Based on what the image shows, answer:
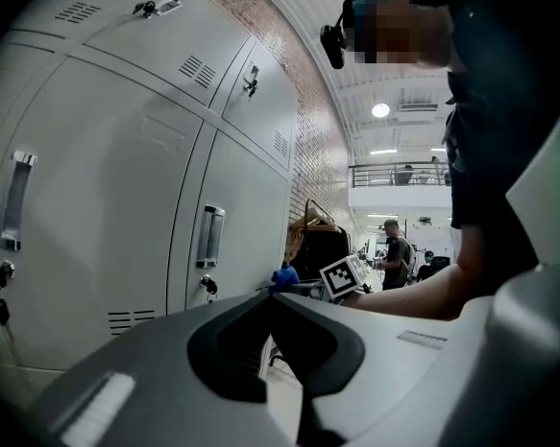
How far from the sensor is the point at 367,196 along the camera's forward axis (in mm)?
4276

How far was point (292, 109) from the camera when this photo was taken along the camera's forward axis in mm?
484

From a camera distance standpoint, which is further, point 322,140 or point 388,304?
point 322,140

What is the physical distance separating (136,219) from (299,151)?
162.3 centimetres

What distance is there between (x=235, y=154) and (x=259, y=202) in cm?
12.2

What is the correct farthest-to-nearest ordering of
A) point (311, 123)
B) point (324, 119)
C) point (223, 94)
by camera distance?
point (324, 119)
point (311, 123)
point (223, 94)

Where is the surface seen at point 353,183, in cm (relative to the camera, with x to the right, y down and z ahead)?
(258.5, -140.3, 479.3)

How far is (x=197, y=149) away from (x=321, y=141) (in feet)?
8.100

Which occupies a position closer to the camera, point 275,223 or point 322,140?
point 275,223

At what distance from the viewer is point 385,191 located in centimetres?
403.2

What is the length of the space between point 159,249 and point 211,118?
0.794 ft

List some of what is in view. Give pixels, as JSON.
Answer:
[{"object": "person", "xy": [397, 253]}]

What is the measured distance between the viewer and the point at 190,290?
199 millimetres

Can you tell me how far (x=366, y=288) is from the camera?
0.912 ft

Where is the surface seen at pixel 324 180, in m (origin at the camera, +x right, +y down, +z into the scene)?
(0.718, -0.691, 2.266)

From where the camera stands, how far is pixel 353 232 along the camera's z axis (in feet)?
15.961

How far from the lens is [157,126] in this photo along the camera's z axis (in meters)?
0.142

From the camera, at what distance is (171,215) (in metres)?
0.176
